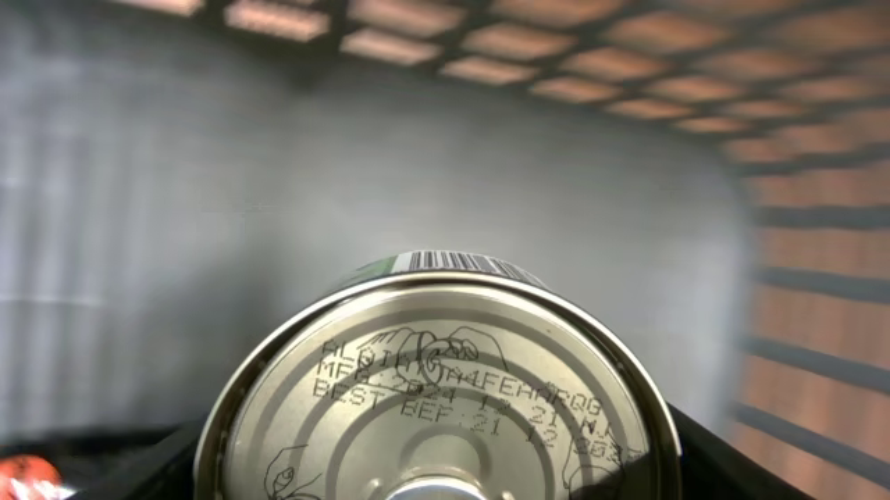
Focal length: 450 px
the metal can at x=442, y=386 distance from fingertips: 3.1 centimeters
